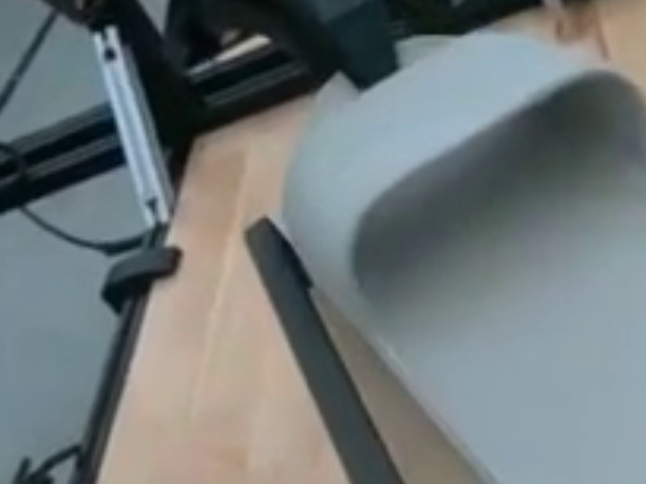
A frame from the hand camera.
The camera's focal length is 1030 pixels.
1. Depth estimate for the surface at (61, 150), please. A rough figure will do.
About 37 inches.
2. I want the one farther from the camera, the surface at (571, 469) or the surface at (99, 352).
The surface at (99, 352).
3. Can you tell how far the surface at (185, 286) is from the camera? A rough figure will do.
About 28 inches.
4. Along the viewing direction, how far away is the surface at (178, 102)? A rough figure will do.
About 34 inches.
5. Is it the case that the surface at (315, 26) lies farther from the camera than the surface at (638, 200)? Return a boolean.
True
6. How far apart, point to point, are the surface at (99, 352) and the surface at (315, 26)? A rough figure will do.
About 15 inches.
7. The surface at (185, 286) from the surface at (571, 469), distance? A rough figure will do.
About 20 inches.
